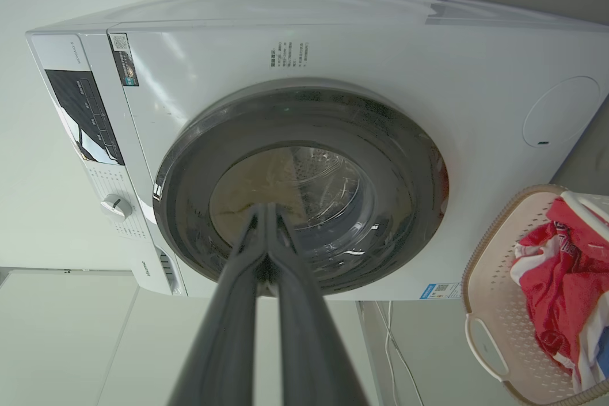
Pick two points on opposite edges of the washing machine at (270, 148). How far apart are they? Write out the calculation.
Actual size: about 80.9 cm
Endpoints: (75, 148), (571, 148)
Size in the image = 571 - 75 = 496 px
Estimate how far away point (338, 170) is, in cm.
52.0
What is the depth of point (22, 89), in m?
0.914
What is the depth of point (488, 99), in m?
0.391
